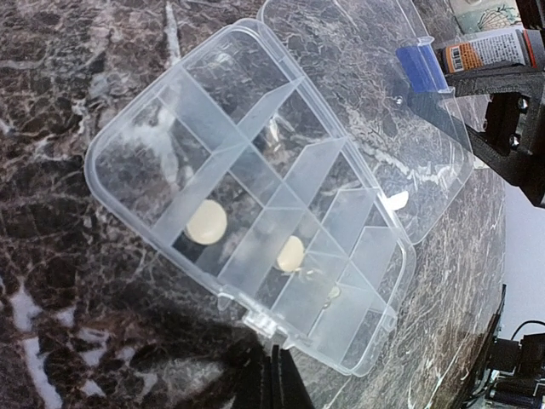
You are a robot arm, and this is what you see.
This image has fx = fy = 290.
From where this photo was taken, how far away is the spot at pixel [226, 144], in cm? Approx. 8.7 centimeters
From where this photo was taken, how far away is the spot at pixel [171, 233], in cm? Approx. 7.4 centimeters
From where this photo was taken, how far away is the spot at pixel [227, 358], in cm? Approx. 8.8 centimeters
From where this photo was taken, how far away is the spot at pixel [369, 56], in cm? Approx. 14.0 centimeters
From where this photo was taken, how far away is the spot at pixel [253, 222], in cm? Approx. 9.3 centimeters
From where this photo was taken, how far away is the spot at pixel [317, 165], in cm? Approx. 11.1 centimeters
